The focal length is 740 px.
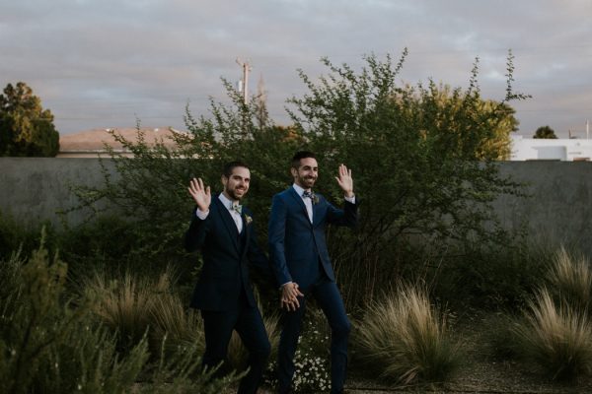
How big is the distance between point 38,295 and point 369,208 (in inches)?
230

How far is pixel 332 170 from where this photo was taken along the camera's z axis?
845 cm

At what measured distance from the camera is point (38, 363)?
294 cm

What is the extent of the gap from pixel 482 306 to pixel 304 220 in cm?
444

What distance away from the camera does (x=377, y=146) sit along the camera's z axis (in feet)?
27.6

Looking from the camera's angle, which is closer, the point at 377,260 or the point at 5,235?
the point at 377,260

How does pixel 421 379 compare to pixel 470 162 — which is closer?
pixel 421 379

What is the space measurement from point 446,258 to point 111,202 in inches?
196

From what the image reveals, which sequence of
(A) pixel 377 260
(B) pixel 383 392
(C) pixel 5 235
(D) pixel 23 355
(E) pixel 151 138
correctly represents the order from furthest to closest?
1. (E) pixel 151 138
2. (C) pixel 5 235
3. (A) pixel 377 260
4. (B) pixel 383 392
5. (D) pixel 23 355

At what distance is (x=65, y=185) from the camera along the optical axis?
38.1ft

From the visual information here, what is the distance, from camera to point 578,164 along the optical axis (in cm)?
1170

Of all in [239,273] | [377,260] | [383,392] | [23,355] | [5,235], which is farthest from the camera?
[5,235]

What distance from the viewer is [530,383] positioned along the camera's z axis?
639 cm

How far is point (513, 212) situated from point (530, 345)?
4989 millimetres

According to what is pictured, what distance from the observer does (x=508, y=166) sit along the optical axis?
1159 cm

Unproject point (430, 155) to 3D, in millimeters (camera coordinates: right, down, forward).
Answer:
(1545, -481, 8500)

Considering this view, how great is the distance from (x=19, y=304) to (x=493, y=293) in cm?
672

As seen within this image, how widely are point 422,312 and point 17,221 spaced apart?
24.6ft

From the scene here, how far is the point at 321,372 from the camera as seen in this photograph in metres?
6.28

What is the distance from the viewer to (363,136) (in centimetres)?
838

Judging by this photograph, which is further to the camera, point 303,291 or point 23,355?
point 303,291

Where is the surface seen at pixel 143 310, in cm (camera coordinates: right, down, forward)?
(-149, 112, 725)

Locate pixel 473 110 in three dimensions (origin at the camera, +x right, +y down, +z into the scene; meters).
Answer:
(2.23, -1.09, 9.34)
